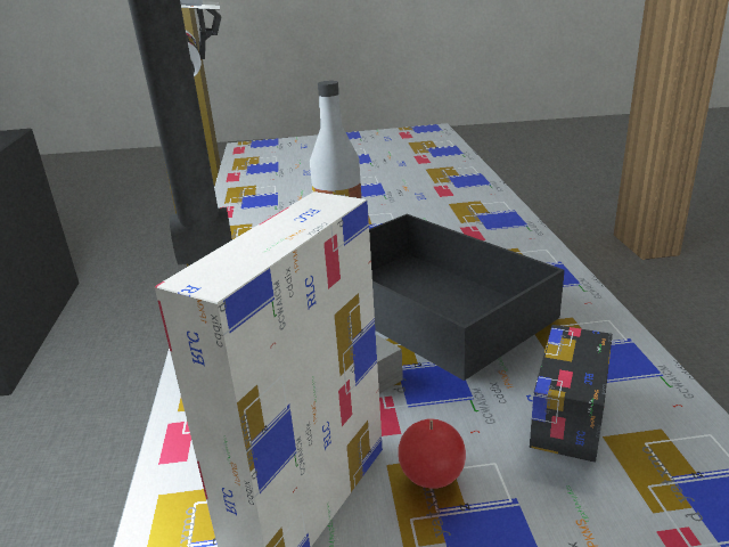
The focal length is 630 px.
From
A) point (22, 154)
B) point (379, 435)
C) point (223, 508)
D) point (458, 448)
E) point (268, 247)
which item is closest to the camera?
point (268, 247)

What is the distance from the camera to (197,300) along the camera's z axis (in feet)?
1.307

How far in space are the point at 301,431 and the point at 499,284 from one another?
50.5 cm

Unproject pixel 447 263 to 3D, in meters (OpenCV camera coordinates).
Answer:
(0.132, -0.015, 1.005)

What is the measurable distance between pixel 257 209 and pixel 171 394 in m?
0.611

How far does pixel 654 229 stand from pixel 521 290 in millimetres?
1659

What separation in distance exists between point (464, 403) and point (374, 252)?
1.180 ft

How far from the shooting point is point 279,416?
0.476m

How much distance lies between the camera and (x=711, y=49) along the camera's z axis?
2.038 meters

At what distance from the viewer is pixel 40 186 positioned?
7.252 ft

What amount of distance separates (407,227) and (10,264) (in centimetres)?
145.9

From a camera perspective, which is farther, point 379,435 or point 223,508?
point 379,435

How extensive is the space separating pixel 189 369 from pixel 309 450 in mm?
142

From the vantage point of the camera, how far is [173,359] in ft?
1.448

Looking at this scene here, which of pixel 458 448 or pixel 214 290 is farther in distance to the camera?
pixel 458 448

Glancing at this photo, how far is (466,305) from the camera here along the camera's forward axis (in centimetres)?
91.0

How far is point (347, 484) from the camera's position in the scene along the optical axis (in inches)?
23.81

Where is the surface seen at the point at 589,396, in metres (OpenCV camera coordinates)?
(0.218, 0.119, 0.609)

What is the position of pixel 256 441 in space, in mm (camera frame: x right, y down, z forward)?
(-78, 122, 456)

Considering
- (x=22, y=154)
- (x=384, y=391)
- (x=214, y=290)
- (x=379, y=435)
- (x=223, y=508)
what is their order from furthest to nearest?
1. (x=22, y=154)
2. (x=384, y=391)
3. (x=379, y=435)
4. (x=223, y=508)
5. (x=214, y=290)

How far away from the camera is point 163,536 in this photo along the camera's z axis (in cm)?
58.2

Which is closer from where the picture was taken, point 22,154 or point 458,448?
point 458,448

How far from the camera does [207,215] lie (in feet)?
2.247
